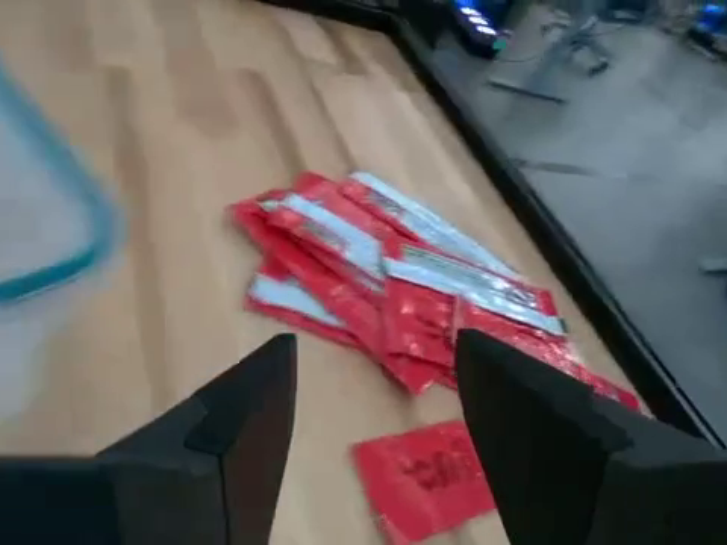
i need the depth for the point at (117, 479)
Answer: The depth is 1.3 inches.
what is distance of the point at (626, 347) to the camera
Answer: Close to 14.1 inches.
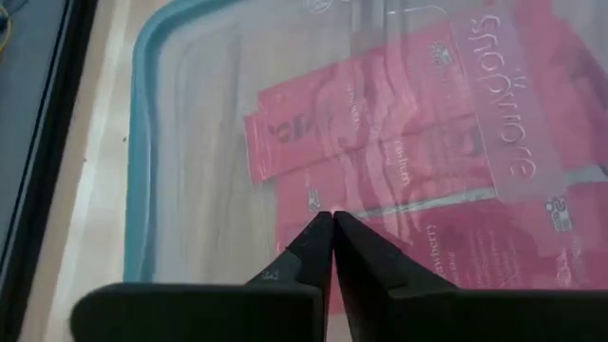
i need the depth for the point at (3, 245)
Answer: The depth is 10.8 inches.
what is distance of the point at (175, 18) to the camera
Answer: Close to 9.4 inches.
